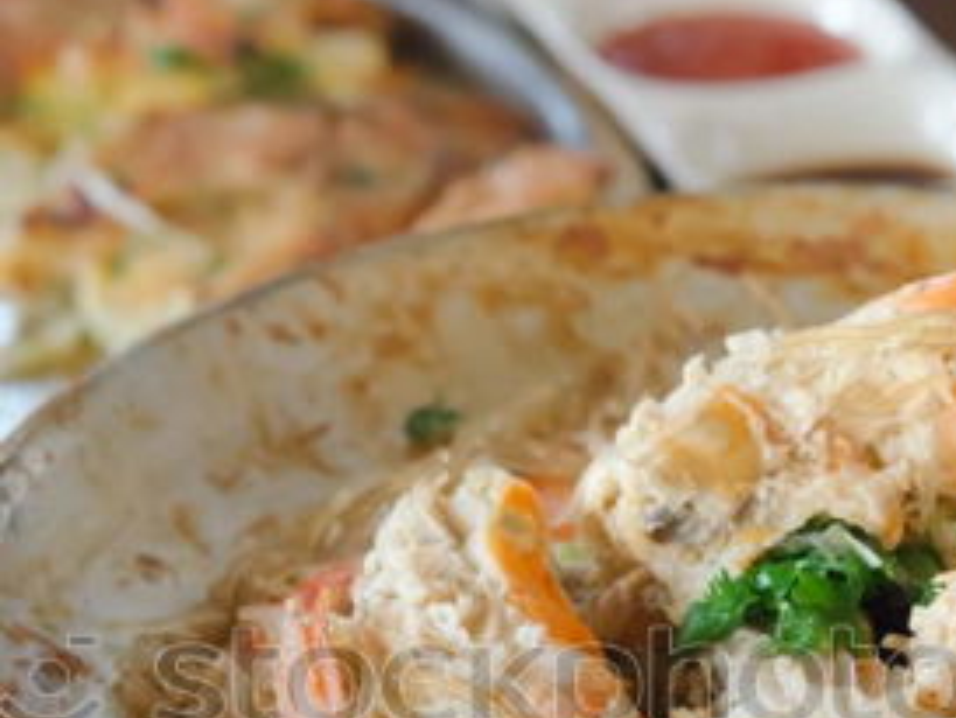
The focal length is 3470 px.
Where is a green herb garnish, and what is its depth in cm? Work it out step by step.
Pixel: (817, 590)
Edge pixels: (684, 618), (940, 565)
Size in the image = sqrt((940 - 684)^2 + (618 - 565)^2) = 261 px
Physical size: about 4.0 cm
Depth = focal length * physical size / size in the image = 3470 * 4.0 / 261 = 53.2 cm
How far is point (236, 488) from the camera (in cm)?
60.6
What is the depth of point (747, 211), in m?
0.633
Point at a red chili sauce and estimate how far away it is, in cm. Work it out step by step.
Pixel: (726, 47)
Edge pixels: (600, 47), (856, 47)
Size in the image = 856 - 600 = 256 px
Physical size: about 6.8 cm
Depth = focal length * physical size / size in the image = 3470 * 6.8 / 256 = 92.2 cm
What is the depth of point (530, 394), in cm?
62.6
